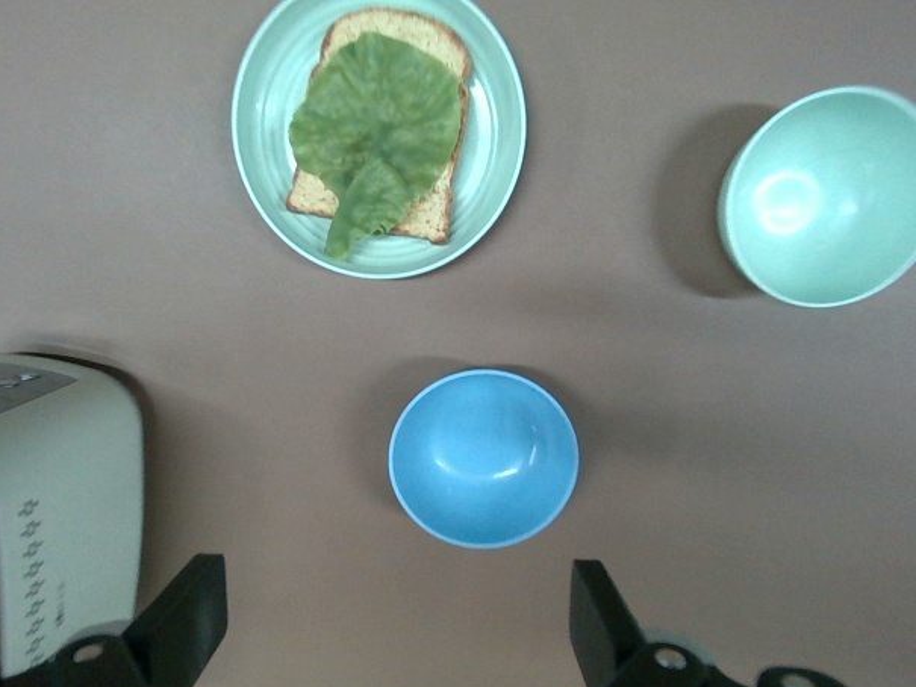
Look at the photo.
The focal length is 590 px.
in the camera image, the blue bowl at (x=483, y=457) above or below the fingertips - above
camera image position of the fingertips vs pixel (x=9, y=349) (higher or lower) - lower
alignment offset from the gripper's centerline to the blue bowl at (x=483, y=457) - 48 mm right and 35 mm down
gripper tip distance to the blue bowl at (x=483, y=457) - 309 mm
